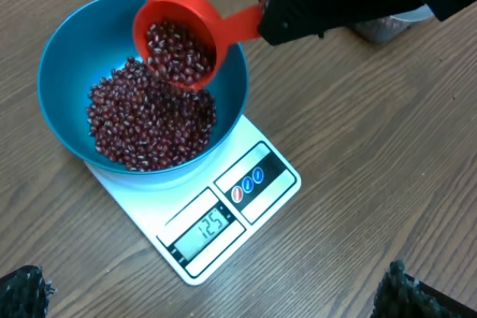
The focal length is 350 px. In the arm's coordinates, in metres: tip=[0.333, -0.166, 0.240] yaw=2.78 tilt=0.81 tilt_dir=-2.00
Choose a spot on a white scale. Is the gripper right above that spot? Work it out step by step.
White scale: pixel (154, 207)
Spot straight below the gripper: (197, 288)
Error right in the picture ≈ -0.043 m
Error up in the picture ≈ 0.070 m
Picture right, in the arm's axes = (cos(yaw), sin(yaw)) = (cos(2.78), sin(2.78)) = (-0.935, 0.354)
Picture up, in the arm's axes = (-sin(yaw), cos(yaw)) = (-0.354, -0.935)
Move = error right * picture right + error up * picture up = -0.043 * (-0.935, 0.354) + 0.070 * (-0.354, -0.935) = (0.015, -0.081) m
New position = tip + move = (0.333, -0.166) + (0.015, -0.081) = (0.348, -0.247) m
Distance to move = sqrt(0.015^2 + (-0.081)^2) = 0.082 m
Lined up (within 0.02 m)? 0.082 >= 0.02, so no
